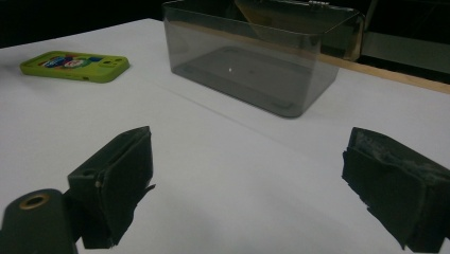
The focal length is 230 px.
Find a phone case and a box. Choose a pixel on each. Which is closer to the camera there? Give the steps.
Phone case: pixel (62, 65), depth ≈ 36.4 cm
Box: pixel (251, 47), depth ≈ 25.5 cm
Compare the depths: 25.5 < 36.4
Answer: box
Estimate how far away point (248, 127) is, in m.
0.26
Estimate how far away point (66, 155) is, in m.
0.22
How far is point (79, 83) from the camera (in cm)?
34.0
